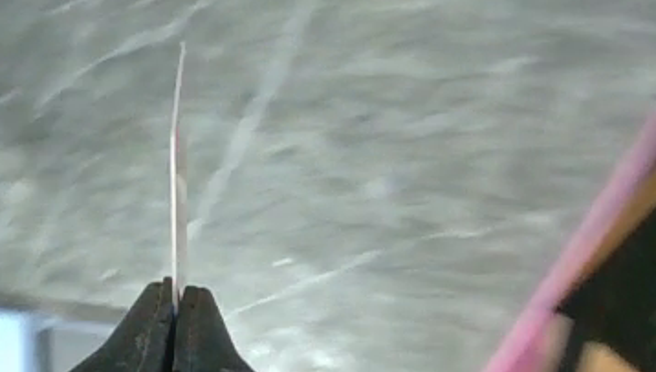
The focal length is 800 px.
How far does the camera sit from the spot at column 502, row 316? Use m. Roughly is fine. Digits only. 0.36
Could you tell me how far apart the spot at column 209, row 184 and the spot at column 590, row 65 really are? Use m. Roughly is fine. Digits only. 0.18
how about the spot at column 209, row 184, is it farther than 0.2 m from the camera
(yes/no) Yes.
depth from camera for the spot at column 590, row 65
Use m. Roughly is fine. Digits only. 0.34
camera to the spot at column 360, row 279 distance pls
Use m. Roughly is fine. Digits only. 0.38
